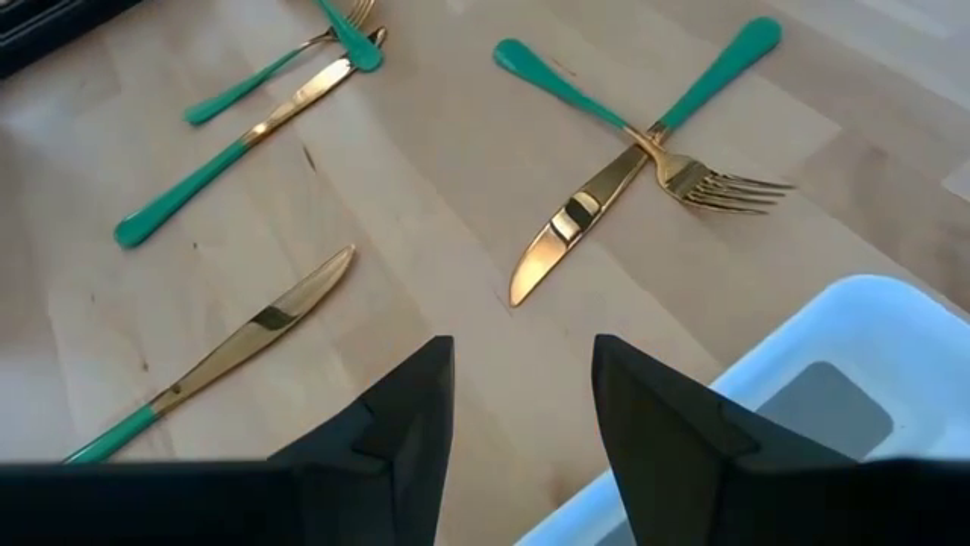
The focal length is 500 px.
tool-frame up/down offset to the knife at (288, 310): 5.7 cm down.
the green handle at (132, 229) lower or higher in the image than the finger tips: Higher.
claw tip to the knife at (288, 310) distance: 19.7 cm.
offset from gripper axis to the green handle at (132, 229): 23.5 cm to the left, 2.8 cm down.
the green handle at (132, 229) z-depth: 31.3 cm.
